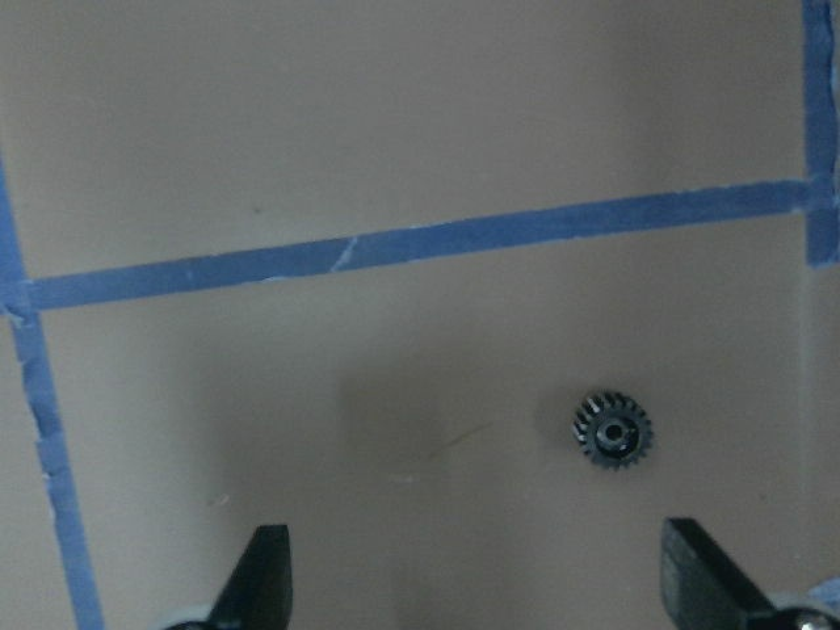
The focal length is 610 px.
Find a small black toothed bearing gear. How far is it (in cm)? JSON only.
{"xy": [610, 427], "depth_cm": 18.4}
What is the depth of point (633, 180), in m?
0.176
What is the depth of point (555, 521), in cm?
19.4
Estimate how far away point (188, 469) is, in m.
0.196
